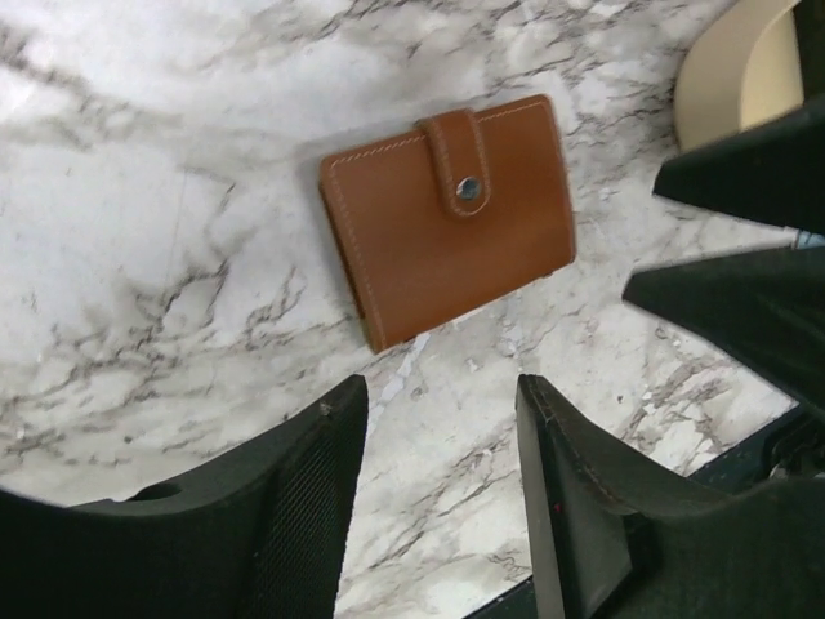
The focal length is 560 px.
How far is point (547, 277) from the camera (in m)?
0.275
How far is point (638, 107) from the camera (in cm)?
27.8
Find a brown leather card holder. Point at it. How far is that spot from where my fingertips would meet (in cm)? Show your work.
Where the fingertips would meet: at (442, 386), depth ≈ 14.9 cm
Brown leather card holder: at (446, 196), depth ≈ 21.2 cm
Ahead = object depth - fingertip depth = 21.2 - 14.9 = 6.3 cm
Right of the fingertips ≈ -0.1 cm
Down from the fingertips ≈ -6.4 cm
Straight-line distance = √(ahead² + right² + down²) = √(6.3² + (-0.1)² + (-6.4)²) = 9.0 cm
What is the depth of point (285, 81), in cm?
18.8
